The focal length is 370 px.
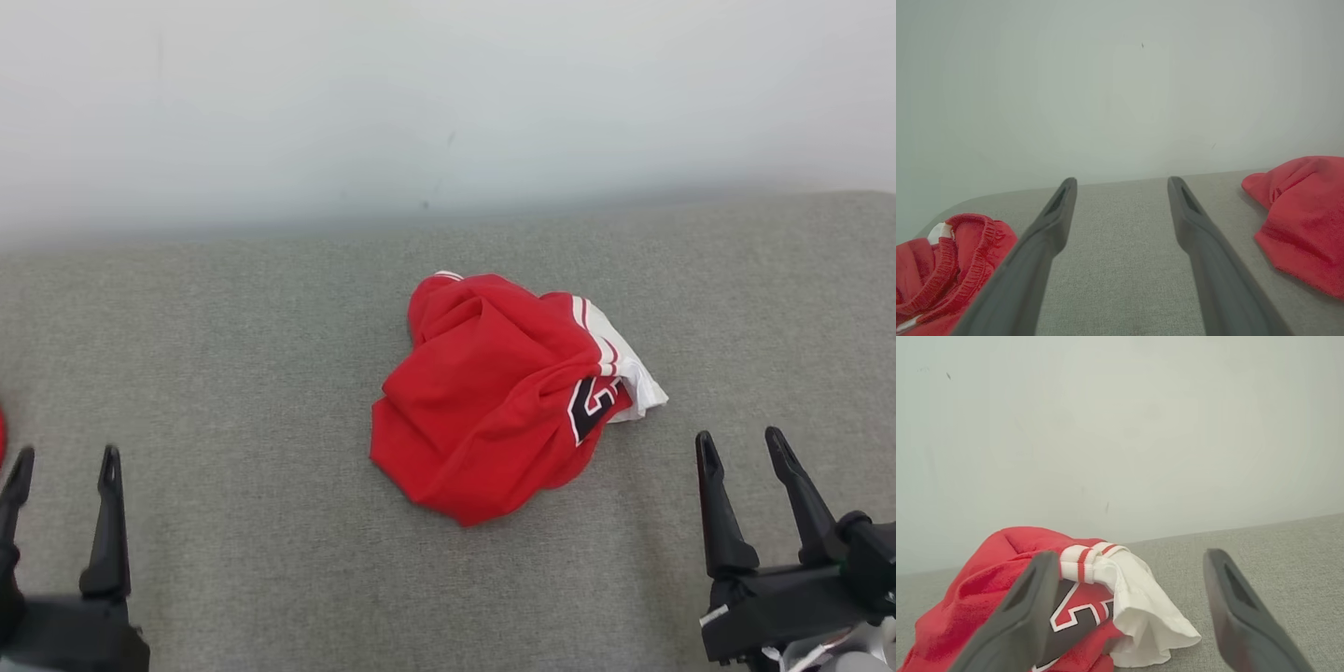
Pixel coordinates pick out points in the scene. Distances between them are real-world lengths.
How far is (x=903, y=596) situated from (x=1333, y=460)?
614 millimetres

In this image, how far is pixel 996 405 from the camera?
58.6 centimetres

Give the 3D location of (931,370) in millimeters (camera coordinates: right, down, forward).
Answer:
(-281, -197, 586)

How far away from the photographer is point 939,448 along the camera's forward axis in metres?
0.622

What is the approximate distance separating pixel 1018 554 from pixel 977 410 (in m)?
0.401

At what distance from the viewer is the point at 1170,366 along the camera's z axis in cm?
53.2

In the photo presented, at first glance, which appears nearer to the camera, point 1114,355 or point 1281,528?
point 1281,528

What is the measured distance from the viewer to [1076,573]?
0.212 meters

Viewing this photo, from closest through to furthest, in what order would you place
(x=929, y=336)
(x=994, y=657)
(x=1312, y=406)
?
(x=994, y=657), (x=1312, y=406), (x=929, y=336)

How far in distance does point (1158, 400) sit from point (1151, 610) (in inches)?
15.94

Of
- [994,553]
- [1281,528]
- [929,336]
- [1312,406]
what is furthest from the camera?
[929,336]

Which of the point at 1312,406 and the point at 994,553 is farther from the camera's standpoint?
the point at 1312,406

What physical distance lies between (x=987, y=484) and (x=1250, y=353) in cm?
44.9

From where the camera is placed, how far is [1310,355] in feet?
1.634

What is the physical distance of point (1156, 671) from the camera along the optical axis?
0.240 m

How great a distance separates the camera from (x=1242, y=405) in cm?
53.2

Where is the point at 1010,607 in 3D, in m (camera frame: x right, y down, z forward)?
(-0.027, 0.026, 0.090)

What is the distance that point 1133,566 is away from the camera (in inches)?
8.92

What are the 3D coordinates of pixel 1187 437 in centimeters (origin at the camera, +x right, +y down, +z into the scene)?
(10.2, -9.8, 55.8)

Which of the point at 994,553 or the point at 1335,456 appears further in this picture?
the point at 1335,456

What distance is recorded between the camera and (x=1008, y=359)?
564 millimetres

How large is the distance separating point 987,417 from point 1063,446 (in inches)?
4.90

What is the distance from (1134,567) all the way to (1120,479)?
376 millimetres
